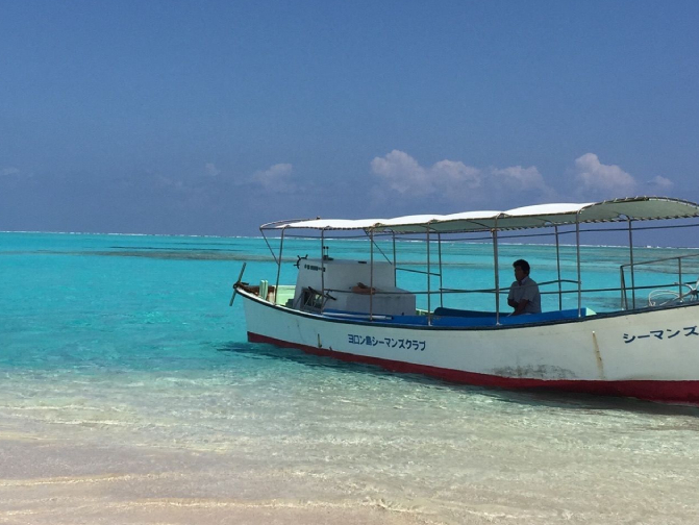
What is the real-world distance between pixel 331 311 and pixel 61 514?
30.4 feet

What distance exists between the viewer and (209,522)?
598cm

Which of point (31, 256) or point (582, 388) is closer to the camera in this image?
point (582, 388)

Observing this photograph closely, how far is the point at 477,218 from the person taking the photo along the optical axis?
12.3 metres

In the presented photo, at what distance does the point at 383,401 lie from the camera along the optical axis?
37.0 feet

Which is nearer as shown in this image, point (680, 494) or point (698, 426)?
point (680, 494)

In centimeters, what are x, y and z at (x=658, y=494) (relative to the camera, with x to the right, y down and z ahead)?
(275, 206, 703)

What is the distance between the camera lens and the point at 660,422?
1006 centimetres

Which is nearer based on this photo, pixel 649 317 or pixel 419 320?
pixel 649 317

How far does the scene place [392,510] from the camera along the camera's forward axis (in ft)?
20.9

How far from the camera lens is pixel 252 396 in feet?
37.9

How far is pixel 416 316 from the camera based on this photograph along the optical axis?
1430cm

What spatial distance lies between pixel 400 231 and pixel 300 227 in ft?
7.23

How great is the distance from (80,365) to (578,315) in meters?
8.62

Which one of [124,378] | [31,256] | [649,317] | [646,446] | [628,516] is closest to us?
[628,516]

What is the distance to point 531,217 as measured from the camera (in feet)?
41.0

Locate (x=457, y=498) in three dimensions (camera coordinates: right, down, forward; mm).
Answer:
(930, 2025, 6788)

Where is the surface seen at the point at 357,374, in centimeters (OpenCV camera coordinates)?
(14, 192, 1351)

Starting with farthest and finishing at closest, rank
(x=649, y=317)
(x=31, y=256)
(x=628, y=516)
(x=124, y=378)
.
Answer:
1. (x=31, y=256)
2. (x=124, y=378)
3. (x=649, y=317)
4. (x=628, y=516)

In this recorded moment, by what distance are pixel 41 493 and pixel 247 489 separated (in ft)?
5.64

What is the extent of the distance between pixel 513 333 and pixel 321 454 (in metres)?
4.46

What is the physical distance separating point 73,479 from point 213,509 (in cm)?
160

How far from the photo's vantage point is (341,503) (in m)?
6.52
